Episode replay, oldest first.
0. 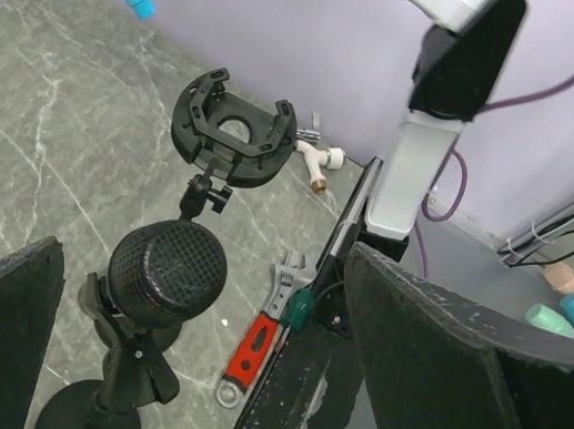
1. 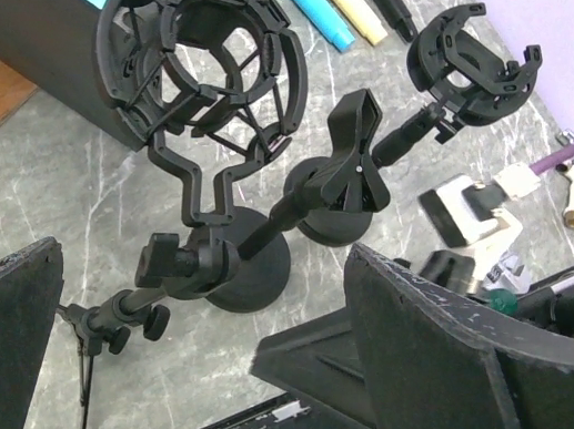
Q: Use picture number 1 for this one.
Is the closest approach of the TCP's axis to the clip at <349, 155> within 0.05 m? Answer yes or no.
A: no
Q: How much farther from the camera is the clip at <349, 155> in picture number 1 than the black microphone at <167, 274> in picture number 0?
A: 0.119 m
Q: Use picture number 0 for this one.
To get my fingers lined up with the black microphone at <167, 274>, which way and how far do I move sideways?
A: 0.015 m left
